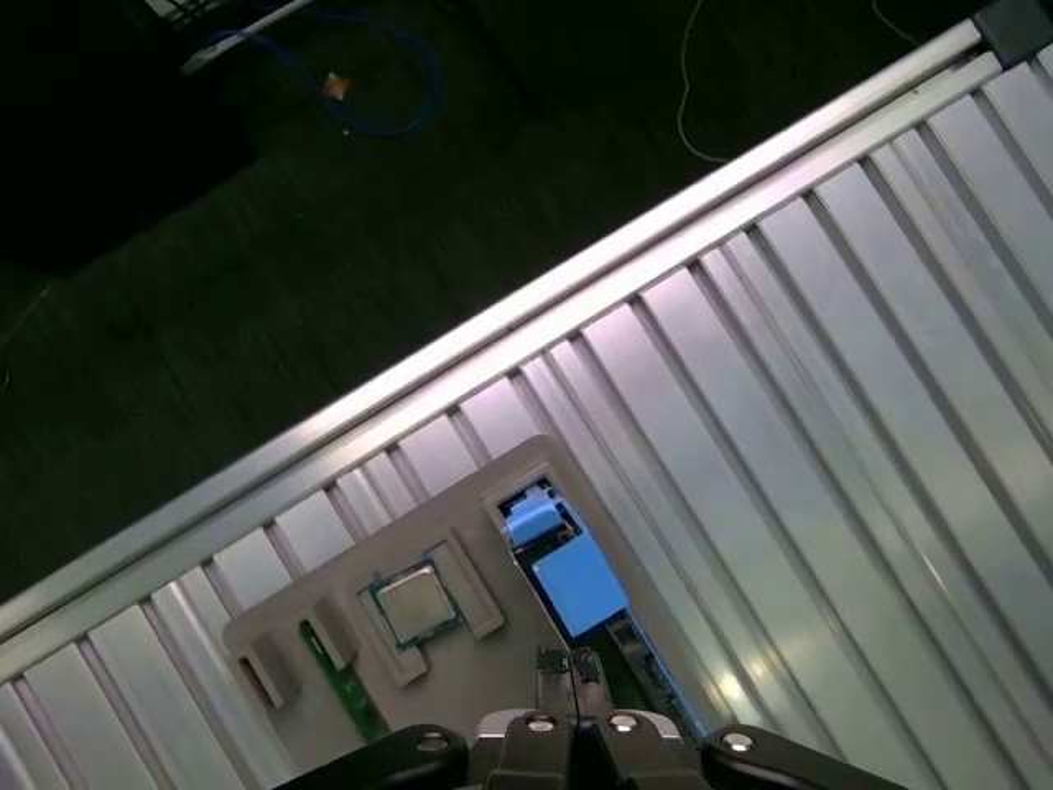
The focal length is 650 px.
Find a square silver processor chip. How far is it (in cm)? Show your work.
Position in the image: (415, 604)
Edges: (387, 619), (445, 590)
Span in the image = sqrt((445 - 387)^2 + (619 - 590)^2) = 65 px
Actual span ≈ 3.3 cm
Distance = focal length * actual span / span in the image = 650 * 3.3 / 65 = 33.0 cm
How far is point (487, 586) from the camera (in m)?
0.347
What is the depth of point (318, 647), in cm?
32.1
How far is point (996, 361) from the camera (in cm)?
36.5
